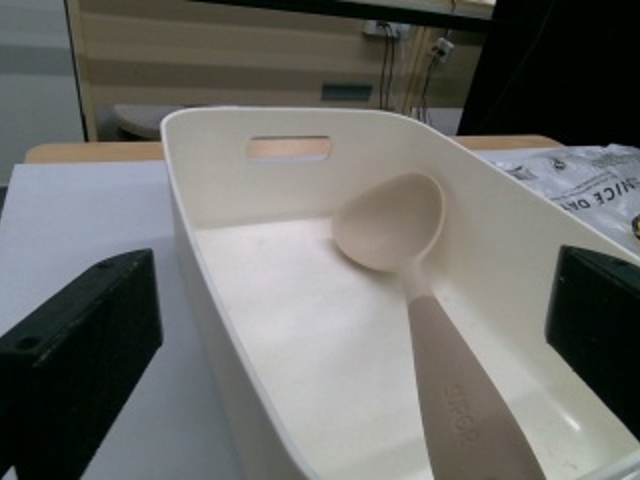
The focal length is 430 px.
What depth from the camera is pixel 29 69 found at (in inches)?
44.33

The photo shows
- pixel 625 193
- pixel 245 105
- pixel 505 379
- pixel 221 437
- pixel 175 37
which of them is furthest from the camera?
pixel 245 105

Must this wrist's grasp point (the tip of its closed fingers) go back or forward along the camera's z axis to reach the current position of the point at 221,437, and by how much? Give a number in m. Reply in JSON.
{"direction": "forward", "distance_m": 0.086}

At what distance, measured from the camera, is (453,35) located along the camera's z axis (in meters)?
1.62

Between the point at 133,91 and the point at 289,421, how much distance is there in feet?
4.45

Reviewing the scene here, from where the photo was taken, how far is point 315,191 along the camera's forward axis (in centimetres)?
35.6

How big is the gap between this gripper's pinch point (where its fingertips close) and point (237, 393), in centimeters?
7.1

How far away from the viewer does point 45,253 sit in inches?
10.99

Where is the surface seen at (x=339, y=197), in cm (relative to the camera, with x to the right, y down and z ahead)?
(1.6, -3.6, 36.8)

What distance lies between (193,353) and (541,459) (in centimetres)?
18.6

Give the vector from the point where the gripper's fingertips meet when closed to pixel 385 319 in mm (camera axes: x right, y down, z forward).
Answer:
(35, 45, 170)

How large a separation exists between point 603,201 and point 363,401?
403 mm

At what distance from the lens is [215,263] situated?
30.0 centimetres

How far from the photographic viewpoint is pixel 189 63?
1332 mm

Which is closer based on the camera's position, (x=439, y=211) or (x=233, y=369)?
(x=233, y=369)

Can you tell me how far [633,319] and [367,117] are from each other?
11.33 inches

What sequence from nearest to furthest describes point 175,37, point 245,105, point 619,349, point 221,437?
point 619,349 < point 221,437 < point 175,37 < point 245,105

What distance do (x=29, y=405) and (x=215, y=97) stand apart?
1488mm

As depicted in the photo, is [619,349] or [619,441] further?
[619,441]

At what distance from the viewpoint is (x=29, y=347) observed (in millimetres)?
60

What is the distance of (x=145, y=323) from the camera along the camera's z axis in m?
0.09

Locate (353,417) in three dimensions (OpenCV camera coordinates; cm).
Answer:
(1.6, 8.9, 21.9)

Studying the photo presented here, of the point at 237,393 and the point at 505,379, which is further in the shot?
the point at 505,379

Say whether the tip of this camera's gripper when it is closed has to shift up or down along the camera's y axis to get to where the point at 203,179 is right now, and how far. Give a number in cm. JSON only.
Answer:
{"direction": "up", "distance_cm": 5.0}

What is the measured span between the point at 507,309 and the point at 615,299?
216mm

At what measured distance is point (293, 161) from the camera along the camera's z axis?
1.104ft

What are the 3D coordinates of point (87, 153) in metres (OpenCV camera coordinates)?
(-0.240, -0.090, 0.436)
